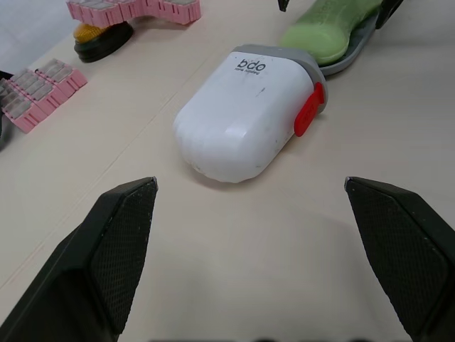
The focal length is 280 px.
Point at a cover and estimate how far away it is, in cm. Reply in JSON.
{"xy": [245, 110], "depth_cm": 14.6}
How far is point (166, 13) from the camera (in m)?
0.315
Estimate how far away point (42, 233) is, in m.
0.190
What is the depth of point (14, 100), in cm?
31.2
